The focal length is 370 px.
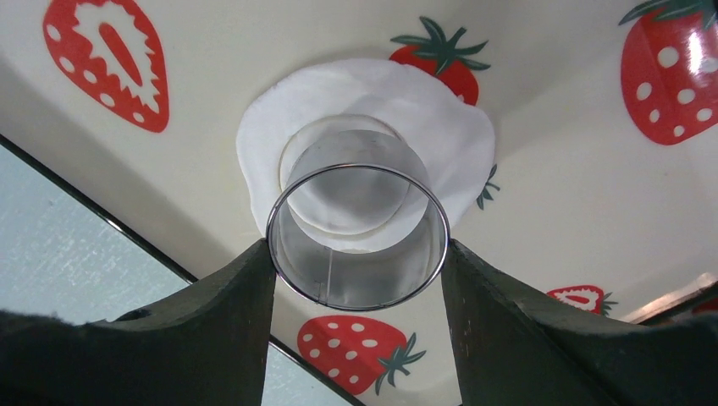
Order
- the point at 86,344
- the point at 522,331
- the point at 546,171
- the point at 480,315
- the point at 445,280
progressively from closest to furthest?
the point at 86,344
the point at 522,331
the point at 480,315
the point at 445,280
the point at 546,171

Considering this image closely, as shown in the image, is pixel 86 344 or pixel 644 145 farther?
pixel 644 145

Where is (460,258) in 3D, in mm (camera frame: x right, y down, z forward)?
(33, 18, 123)

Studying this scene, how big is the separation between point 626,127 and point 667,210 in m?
0.062

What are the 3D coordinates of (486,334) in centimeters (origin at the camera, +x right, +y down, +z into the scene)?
(3.4, 3.5, 9.9)

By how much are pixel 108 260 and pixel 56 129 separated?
0.078 meters

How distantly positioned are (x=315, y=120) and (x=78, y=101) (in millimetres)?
108

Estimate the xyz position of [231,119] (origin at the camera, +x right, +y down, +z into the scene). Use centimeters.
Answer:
(-6.1, -4.0, 16.9)

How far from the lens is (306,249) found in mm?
174

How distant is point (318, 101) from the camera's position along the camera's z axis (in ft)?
0.536

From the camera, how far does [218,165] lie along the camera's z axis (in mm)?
180

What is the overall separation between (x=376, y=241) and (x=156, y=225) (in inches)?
4.68

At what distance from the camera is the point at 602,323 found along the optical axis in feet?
0.215

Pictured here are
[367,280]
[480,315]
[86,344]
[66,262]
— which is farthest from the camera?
[66,262]

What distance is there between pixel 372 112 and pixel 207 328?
0.383 ft

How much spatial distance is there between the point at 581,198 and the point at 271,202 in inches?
6.49

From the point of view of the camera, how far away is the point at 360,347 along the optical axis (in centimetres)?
24.3

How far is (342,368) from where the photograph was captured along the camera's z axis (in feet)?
0.813

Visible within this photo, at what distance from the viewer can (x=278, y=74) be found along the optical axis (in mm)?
160

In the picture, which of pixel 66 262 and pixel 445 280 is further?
pixel 66 262

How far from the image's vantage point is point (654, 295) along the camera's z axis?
0.228 m

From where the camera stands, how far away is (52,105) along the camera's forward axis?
16.4cm

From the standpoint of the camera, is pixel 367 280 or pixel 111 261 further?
pixel 111 261
